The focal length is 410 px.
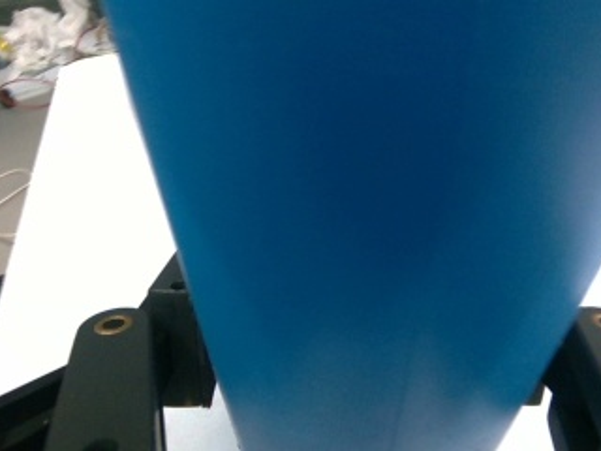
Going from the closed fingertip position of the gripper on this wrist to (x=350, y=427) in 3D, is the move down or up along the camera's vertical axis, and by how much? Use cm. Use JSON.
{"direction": "down", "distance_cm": 2.4}

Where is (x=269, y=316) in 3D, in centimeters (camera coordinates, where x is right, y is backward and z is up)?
(-0.4, -5.1, -1.1)

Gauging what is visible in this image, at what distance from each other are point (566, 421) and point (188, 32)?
0.081 meters

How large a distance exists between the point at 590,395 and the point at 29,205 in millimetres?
299

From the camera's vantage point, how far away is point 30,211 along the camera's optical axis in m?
0.256

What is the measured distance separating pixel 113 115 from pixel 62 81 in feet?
0.448

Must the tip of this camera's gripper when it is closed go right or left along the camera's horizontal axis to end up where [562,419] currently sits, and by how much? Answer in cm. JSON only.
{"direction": "right", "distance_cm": 3.6}

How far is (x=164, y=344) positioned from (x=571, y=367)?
0.073 m

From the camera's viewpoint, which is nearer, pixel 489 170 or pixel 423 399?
pixel 489 170

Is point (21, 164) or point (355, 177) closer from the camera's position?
point (355, 177)

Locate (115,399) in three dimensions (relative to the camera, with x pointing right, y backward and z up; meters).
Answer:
(-0.026, -0.056, -0.024)

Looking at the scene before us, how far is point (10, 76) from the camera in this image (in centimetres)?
227.8

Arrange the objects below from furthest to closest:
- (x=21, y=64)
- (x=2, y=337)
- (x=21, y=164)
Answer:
(x=21, y=64) > (x=21, y=164) > (x=2, y=337)

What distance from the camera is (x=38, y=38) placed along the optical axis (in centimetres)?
238.8

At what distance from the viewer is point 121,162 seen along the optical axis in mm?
294

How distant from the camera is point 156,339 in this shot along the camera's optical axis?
0.077 metres

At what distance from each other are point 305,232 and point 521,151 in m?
0.022

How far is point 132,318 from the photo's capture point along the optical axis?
0.075 meters

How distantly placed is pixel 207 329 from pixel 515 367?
0.155 ft

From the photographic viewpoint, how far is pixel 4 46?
244.2 cm

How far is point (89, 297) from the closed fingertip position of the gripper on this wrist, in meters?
0.143

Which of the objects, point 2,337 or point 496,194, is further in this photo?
point 2,337

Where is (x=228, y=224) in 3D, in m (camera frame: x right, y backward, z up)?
(-0.008, -0.043, 0.000)

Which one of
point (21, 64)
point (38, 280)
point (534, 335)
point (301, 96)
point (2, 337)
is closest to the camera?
point (301, 96)

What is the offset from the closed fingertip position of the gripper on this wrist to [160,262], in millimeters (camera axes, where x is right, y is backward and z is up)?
(-82, -101, -11)

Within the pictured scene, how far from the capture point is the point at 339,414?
0.063m

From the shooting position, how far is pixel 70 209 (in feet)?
0.834
